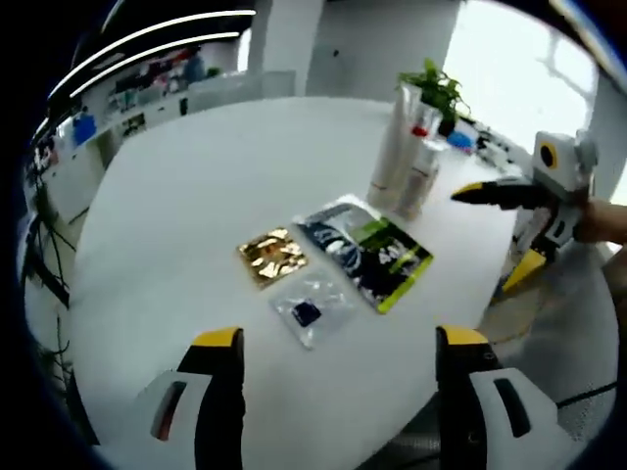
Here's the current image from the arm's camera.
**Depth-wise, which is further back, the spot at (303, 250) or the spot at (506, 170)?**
the spot at (506, 170)

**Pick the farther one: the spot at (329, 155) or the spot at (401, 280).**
the spot at (329, 155)

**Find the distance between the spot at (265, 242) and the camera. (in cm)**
23.4 centimeters

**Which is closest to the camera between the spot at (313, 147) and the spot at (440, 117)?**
the spot at (313, 147)

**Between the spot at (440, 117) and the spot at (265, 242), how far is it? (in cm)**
111.1 centimeters

